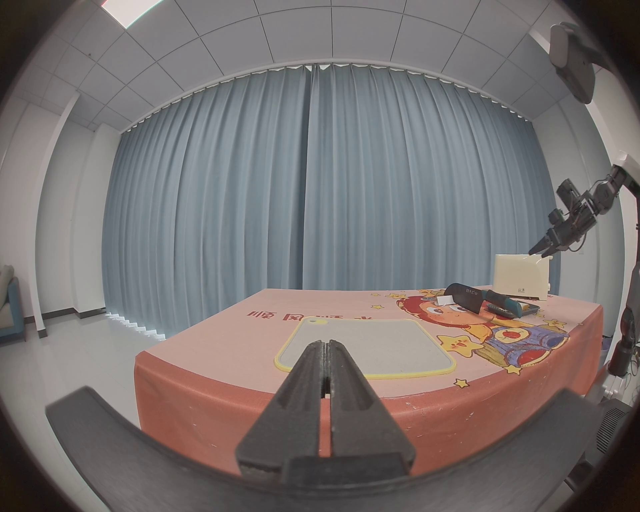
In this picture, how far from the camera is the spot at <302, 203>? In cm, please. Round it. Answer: 121 centimetres.
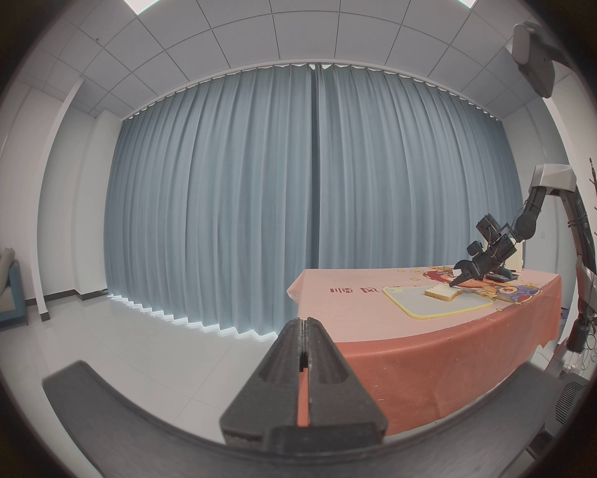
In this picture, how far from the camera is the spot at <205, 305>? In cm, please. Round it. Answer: 136 centimetres.
